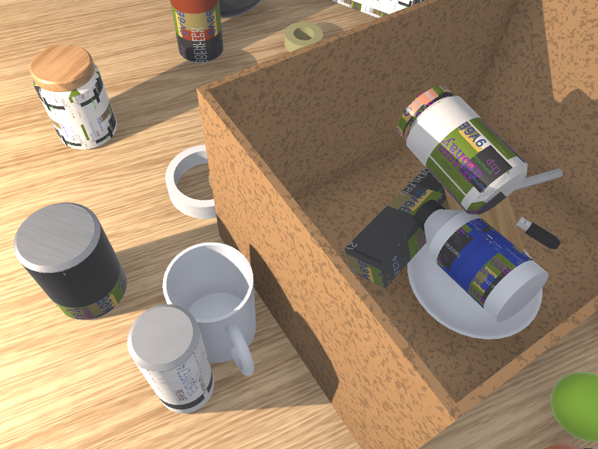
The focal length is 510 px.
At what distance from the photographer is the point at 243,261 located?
17.90 inches

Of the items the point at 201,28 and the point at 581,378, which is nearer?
the point at 581,378

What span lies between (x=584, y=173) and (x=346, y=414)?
0.40 metres

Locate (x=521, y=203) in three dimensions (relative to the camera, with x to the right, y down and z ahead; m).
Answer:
(0.276, -0.026, 0.628)

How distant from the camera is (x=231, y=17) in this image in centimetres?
81.4

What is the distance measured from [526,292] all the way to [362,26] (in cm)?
27.6

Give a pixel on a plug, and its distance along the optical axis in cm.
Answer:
(539, 233), 51.5 cm

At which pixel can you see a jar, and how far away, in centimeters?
(74, 96), 57.2 centimeters

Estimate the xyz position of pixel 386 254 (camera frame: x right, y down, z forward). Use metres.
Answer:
(0.086, 0.029, 0.499)

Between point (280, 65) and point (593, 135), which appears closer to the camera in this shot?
point (280, 65)

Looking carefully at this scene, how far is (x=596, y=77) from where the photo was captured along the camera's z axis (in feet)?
1.74

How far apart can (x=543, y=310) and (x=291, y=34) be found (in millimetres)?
517

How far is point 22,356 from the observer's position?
0.50m

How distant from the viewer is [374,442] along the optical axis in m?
0.42

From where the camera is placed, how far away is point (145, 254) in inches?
22.29

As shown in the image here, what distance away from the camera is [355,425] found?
17.56 inches

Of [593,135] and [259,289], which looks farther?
[593,135]

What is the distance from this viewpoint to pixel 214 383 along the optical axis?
485 mm

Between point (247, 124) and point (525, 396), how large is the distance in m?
0.38

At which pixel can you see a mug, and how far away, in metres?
[216,294], 0.539 metres
